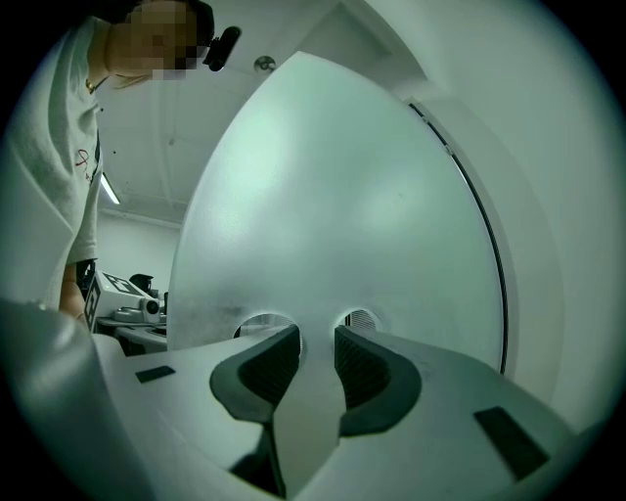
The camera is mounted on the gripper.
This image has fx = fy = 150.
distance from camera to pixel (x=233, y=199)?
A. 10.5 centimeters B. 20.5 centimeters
A

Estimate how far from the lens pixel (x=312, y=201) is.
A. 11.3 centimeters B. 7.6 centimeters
A

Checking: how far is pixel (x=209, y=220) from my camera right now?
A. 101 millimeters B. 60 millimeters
A

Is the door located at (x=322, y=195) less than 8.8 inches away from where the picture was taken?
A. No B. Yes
B

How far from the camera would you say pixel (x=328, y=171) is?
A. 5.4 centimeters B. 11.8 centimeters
B

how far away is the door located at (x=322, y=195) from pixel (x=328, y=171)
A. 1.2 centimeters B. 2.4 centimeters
B

